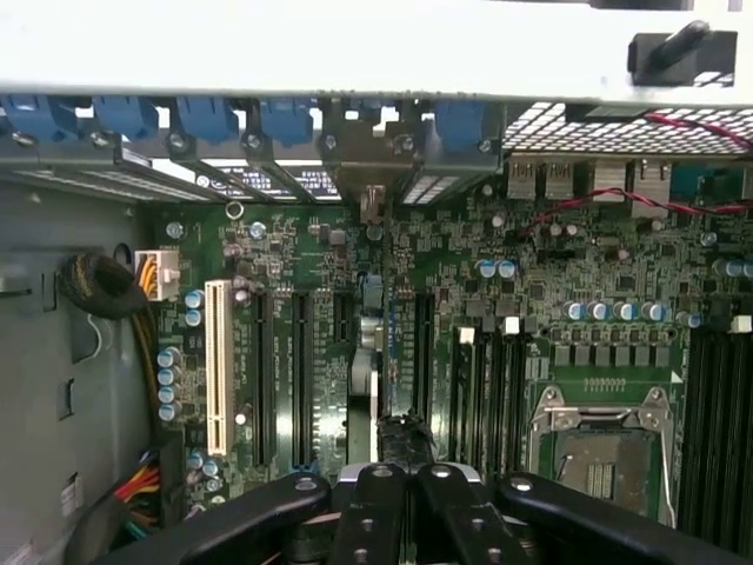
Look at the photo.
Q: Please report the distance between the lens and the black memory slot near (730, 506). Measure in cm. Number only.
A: 24.4
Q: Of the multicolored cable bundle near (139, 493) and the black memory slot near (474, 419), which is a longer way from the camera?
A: black memory slot
